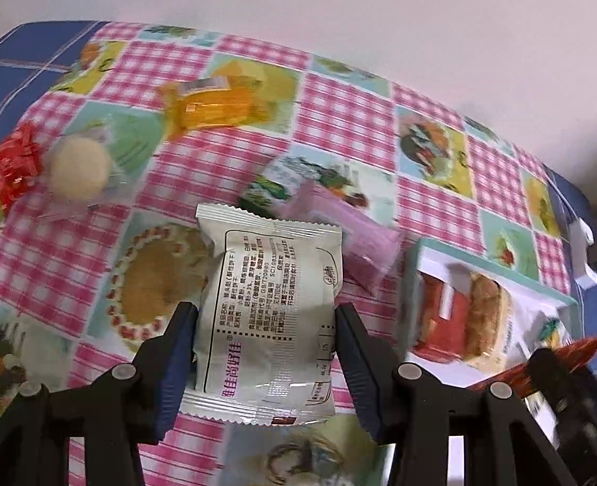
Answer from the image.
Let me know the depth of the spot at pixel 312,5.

14 in

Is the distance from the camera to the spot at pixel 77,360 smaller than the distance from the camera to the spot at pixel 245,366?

No

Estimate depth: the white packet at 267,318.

4 in

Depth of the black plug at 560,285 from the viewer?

There isn't a black plug in this view.

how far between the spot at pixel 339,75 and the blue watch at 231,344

This photo doesn't show any blue watch.

